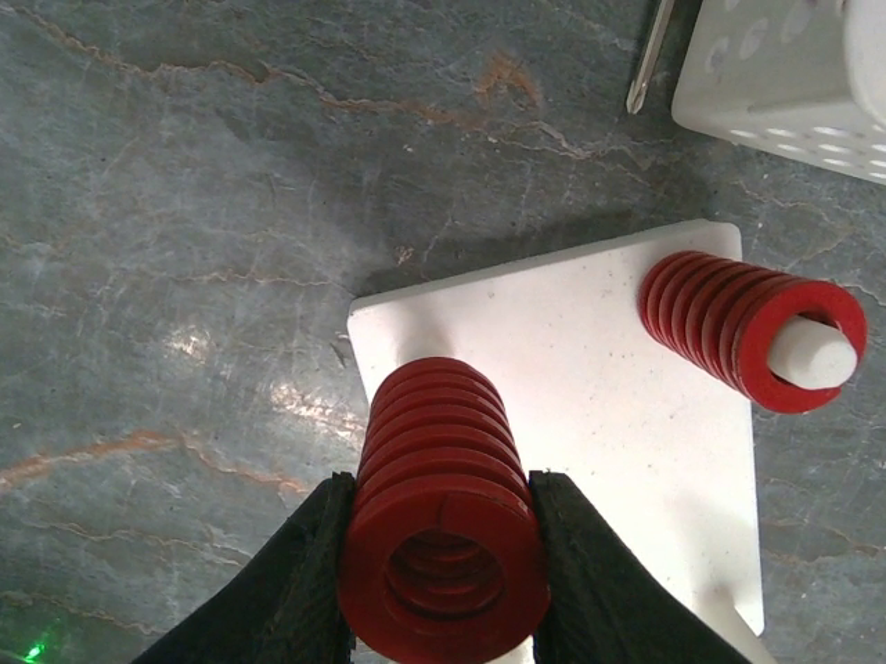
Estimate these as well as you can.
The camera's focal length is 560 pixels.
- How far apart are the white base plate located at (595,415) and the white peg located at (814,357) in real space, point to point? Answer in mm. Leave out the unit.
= 75
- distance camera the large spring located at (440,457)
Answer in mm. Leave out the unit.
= 89
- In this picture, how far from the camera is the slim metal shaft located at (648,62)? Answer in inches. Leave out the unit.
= 6.2
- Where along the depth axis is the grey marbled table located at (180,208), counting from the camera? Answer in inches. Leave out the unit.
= 6.3
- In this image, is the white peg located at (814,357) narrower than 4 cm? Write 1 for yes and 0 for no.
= 1
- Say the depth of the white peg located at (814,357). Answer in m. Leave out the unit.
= 0.111
